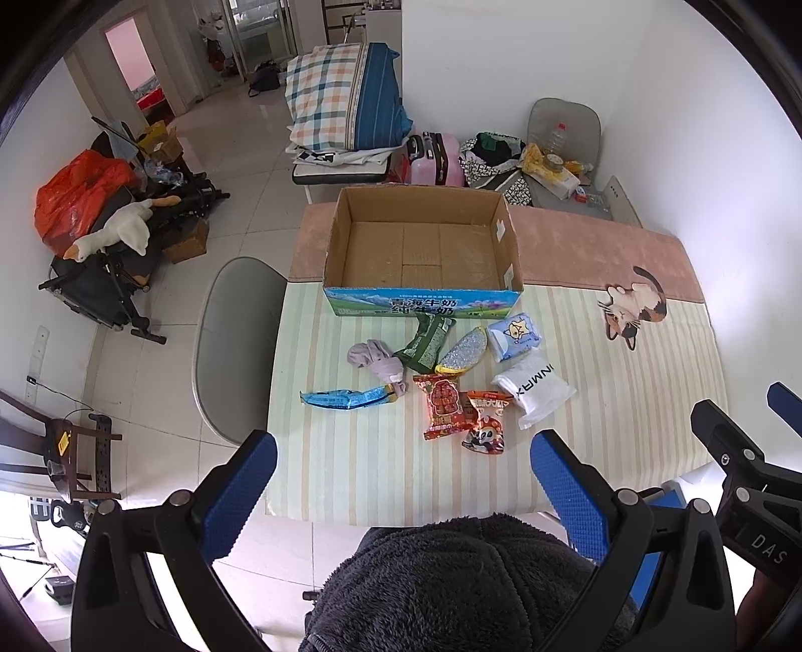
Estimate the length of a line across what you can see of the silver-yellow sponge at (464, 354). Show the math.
Actual size ≈ 10.5 cm
Endpoints: (445, 374), (487, 333)
Size in pixels = sqrt((487 - 445)^2 + (374 - 333)^2) = 59 px
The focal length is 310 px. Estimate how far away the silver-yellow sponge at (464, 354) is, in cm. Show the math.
Distance = focal length * actual size / size in pixels = 310 * 10.5 / 59 = 55.2 cm
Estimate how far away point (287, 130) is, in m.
1.967
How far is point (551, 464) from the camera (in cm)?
9.5
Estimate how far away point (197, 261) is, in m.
1.501
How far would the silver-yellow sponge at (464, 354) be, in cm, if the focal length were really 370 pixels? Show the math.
Distance = focal length * actual size / size in pixels = 370 * 10.5 / 59 = 65.8 cm
